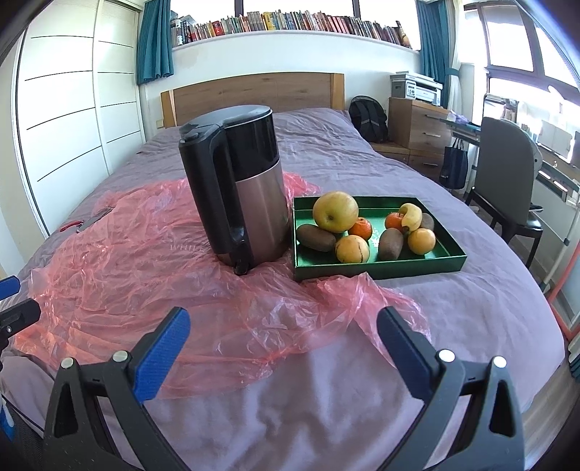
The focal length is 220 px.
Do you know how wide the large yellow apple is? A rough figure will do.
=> 7cm
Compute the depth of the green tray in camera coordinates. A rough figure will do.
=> 30cm
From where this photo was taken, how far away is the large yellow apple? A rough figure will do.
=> 34cm
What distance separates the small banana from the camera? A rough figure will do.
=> 34cm
